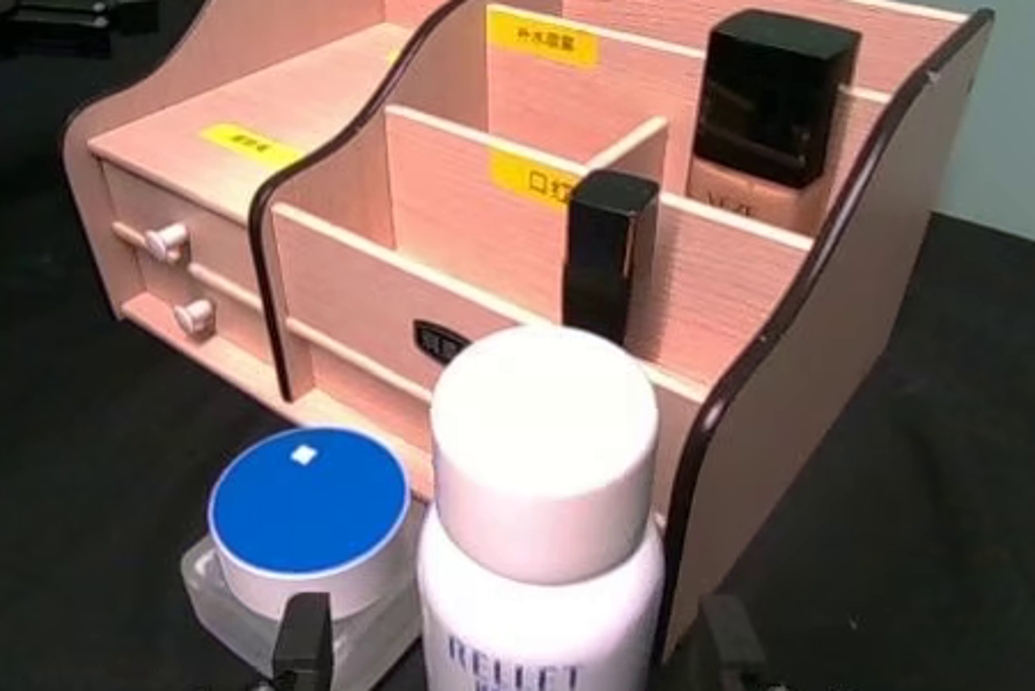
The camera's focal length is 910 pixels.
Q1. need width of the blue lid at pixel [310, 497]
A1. 5.3 cm

